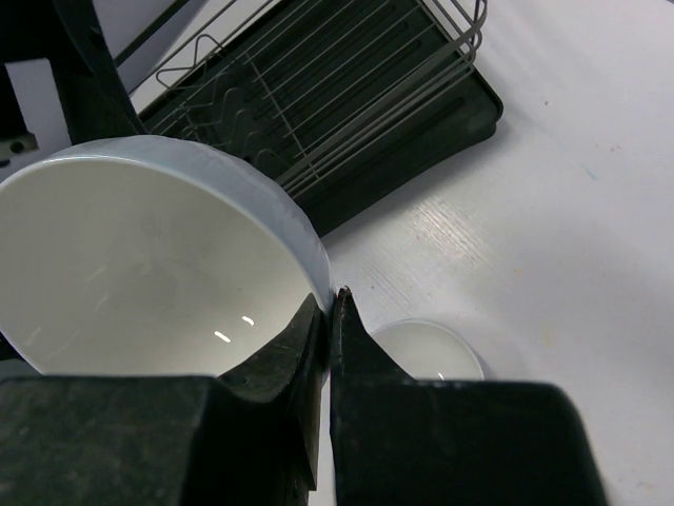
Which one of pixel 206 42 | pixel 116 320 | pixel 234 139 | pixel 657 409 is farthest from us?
pixel 206 42

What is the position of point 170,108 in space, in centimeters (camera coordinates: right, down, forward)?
(-23.1, -18.8, 54.5)

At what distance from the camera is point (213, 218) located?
5.94 inches

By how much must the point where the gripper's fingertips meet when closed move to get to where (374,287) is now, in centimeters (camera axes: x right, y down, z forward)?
(3.8, 2.2, 31.9)

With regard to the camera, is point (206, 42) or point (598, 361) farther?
point (206, 42)

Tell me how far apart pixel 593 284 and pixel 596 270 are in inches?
0.54

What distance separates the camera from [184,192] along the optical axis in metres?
0.14

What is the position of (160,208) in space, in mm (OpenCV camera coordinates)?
(-65, -15, 147)

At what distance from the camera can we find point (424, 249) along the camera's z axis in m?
0.46

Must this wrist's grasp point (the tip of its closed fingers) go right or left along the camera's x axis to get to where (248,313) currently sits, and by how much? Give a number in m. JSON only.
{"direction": "left", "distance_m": 0.035}

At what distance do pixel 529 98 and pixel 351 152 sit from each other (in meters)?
0.20

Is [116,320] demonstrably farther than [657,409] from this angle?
No

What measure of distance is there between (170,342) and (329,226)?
298 millimetres

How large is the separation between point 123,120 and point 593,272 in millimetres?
406

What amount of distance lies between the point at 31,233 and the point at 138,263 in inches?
1.50

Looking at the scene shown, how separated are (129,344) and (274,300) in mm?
63

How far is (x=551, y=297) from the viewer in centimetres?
40.5

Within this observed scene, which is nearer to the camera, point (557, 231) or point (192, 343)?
point (192, 343)

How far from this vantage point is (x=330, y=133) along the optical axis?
47.3 cm

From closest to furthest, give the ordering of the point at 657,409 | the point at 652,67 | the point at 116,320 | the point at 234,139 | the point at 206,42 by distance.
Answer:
the point at 116,320, the point at 657,409, the point at 652,67, the point at 234,139, the point at 206,42

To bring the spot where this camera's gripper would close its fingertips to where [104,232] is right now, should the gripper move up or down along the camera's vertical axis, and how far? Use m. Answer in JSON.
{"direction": "up", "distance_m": 0.025}

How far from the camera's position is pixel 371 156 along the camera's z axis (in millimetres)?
445

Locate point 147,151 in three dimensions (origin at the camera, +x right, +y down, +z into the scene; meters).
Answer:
(-0.052, -0.026, 0.110)

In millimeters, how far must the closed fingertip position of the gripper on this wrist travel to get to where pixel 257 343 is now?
43

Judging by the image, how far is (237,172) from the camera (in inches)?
4.61

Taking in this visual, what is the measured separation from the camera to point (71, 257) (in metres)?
0.14

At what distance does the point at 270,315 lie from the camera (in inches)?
6.56
